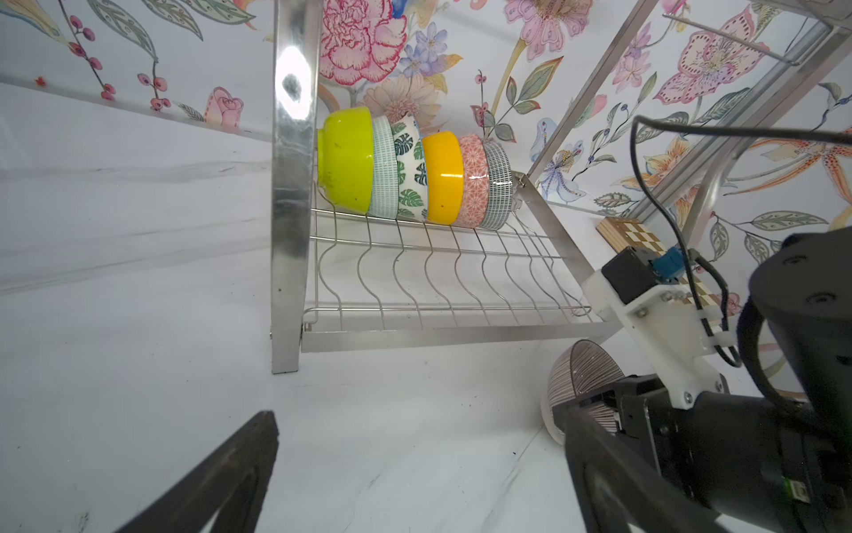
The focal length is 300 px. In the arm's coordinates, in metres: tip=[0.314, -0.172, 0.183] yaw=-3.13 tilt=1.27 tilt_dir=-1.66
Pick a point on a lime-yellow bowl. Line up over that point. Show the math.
Lime-yellow bowl: pixel (345, 161)
Going straight down, the gripper lands at: (338, 517)
Offset right in the picture ~ -0.054 m (as if seen from straight overhead; perspective puts the point's pixel right of the landing spot)
Offset up in the picture ~ 0.249 m
Picture right, in the arm's axes = (cos(yaw), sin(yaw)) = (cos(-3.13), sin(-3.13)) = (-1.000, -0.012)
Picture up, in the arm's axes = (-sin(yaw), cos(yaw)) = (0.012, -1.000)
Move = offset right * picture right + offset up * picture up = -0.054 * (-1.000, -0.012) + 0.249 * (0.012, -1.000) = (0.057, -0.248) m
New position = tip + move = (0.314, -0.172) + (0.057, -0.248) = (0.371, -0.420) m
Distance to move = sqrt(0.057**2 + (-0.248)**2) = 0.254 m
Lined up before moving (within 0.02 m)? 0.254 >= 0.02, so no
